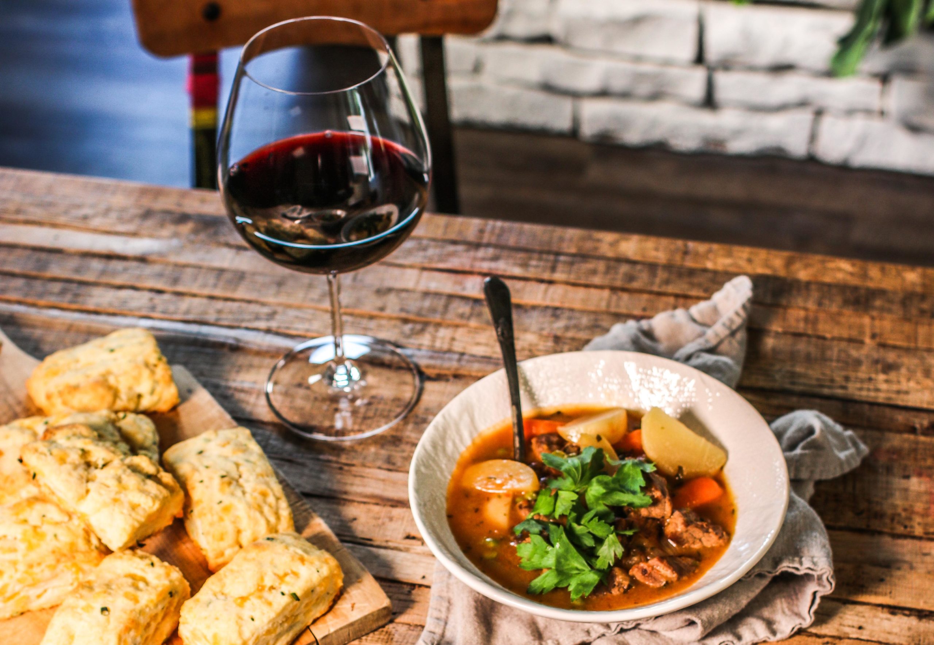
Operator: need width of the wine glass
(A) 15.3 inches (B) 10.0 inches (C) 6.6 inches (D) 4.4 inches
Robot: D
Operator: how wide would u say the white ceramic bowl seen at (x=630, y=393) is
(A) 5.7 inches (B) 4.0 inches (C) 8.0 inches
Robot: C
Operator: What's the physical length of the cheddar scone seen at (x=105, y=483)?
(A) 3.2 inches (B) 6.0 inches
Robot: A
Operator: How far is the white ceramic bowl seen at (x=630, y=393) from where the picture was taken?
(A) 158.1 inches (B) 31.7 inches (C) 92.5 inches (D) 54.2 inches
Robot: B
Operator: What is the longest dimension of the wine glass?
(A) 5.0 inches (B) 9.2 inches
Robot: B
